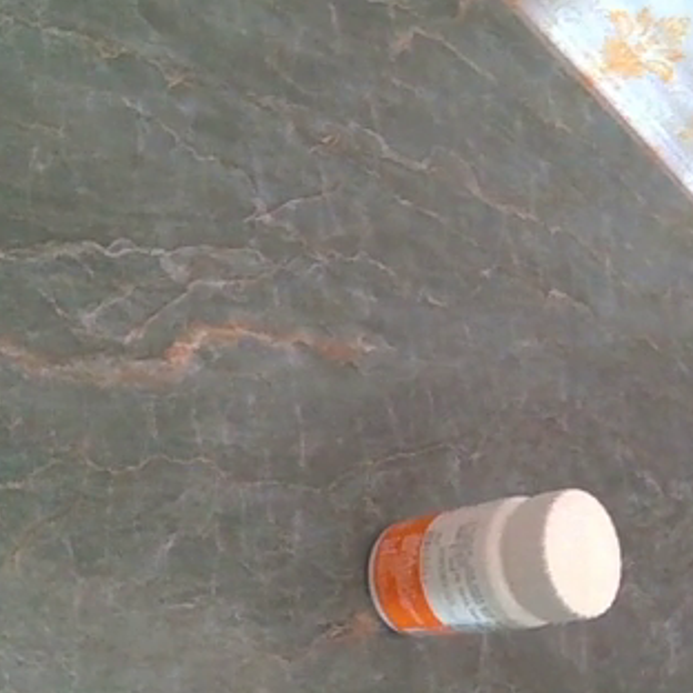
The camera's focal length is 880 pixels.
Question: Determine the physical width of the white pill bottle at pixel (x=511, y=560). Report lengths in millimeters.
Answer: I'd say 39 mm.

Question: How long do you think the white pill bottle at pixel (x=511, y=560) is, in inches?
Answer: Around 4 in, longest side.

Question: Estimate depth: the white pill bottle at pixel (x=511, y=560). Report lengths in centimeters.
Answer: 27 cm.

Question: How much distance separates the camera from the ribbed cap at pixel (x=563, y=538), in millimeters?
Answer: Close to 269 mm.

